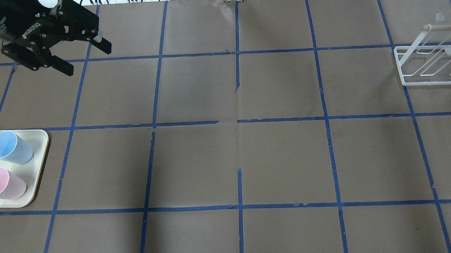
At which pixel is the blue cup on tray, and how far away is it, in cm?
(8, 145), 84.9 cm
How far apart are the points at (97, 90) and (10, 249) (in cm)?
47.4
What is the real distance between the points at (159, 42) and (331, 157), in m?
0.64
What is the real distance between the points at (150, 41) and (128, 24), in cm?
10.9
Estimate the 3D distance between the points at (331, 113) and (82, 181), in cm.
70.4
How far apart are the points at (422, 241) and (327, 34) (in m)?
0.64
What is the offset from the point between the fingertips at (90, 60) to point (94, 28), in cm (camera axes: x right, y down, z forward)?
3.9, -3.0, -7.4
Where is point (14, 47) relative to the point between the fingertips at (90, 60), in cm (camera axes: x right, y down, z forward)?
-9.0, -0.7, -5.4
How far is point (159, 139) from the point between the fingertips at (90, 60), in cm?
37.9
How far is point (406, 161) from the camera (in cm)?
80.8
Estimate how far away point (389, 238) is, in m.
0.74
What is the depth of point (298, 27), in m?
1.00
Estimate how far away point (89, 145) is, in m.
0.88
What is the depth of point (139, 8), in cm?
108.6
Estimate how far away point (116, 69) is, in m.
0.99
